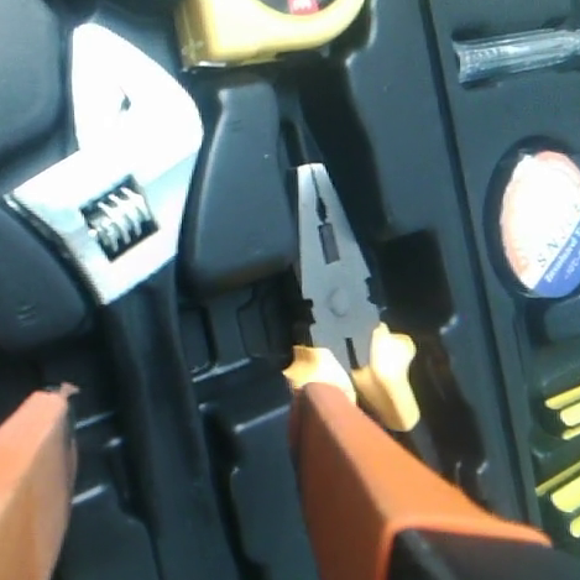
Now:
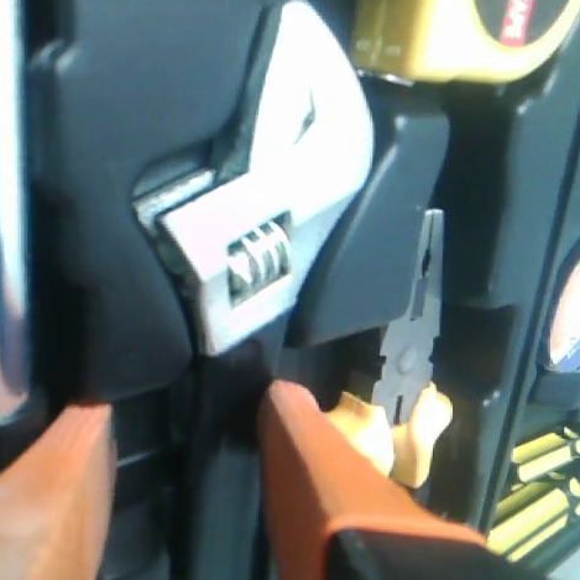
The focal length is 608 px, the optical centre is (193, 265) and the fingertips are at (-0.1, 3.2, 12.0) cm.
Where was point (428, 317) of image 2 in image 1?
[348, 259]
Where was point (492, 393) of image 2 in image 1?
[449, 320]
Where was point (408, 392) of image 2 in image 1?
[357, 334]
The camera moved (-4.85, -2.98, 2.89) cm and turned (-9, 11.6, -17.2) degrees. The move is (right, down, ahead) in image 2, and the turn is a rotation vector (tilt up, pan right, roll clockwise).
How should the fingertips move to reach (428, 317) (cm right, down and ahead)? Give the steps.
Same point in image 1: (348, 259)
Lens distortion: small
Without the rotation = (348, 259) rotated by (9, -11.6, 17.2) degrees = (233, 193)
Shift in x = 233 - 428 = -195 px
Pixels from centre = 233 - 193 = 40 px
Depth = (focal length · move right - pixels from centre · move ahead) / shift = (608 · (-4.85) - 40 · 2.89) / (-195) = (-2948.8 - 115.6) / (-195) = -3064.4 / (-195) = 15.7 cm
Right of the camera = (x - centre x) · depth / focal length = (428 - 193) · 15.7 / 608 = 6.1 cm
Down from the camera = (y - centre y) · depth / focal length = (317 - 265) · 15.7 / 608 = 1.3 cm
From the fingertips = (right, down, depth) - fingertips = (6.1, 1.3, 15.7) - (-0.1, 3.2, 12.0) = (6.2, -1.9, 3.7) cm
Is that point where the fingertips would close? no
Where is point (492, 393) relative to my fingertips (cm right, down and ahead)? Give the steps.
Same point in image 1: (449, 320)
Lens distortion: small
Without the rotation = (449, 320) rotated by (9, -11.6, 17.2) degrees = (302, 276)
Shift in x = 302 - 492 = -190 px
Pixels from centre = 302 - 193 = 109 px
Depth = (focal length · move right - pixels from centre · move ahead) / shift = (608 · (-4.85) - 109 · 2.89) / (-190) = (-2948.8 - 315.01) / (-190) = -3263.81 / (-190) = 17.2 cm
Right of the camera = (x - centre x) · depth / focal length = (492 - 193) · 17.2 / 608 = 8.5 cm
Down from the camera = (y - centre y) · depth / focal length = (393 - 265) · 17.2 / 608 = 3.6 cm
From the fingertips = (right, down, depth) - fingertips = (8.5, 3.6, 17.2) - (-0.1, 3.2, 12.0) = (8.6, 0.4, 5.2) cm
Is that point where the fingertips would close? no
